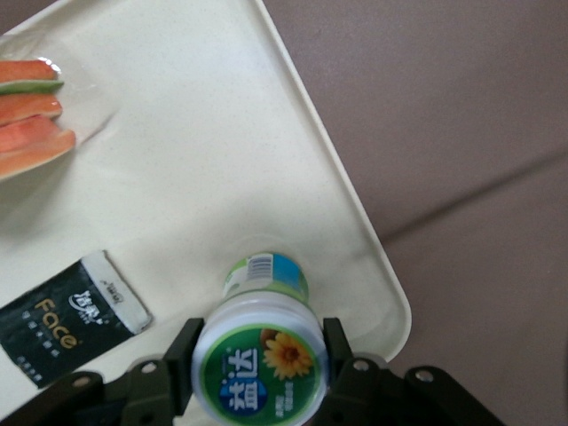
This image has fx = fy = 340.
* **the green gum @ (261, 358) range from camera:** 0.127 m.
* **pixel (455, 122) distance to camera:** 0.193 m.
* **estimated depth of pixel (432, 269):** 0.209 m.
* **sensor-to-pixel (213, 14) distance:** 0.186 m.
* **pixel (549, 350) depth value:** 0.215 m.
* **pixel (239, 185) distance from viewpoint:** 0.202 m.
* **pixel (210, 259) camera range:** 0.211 m.
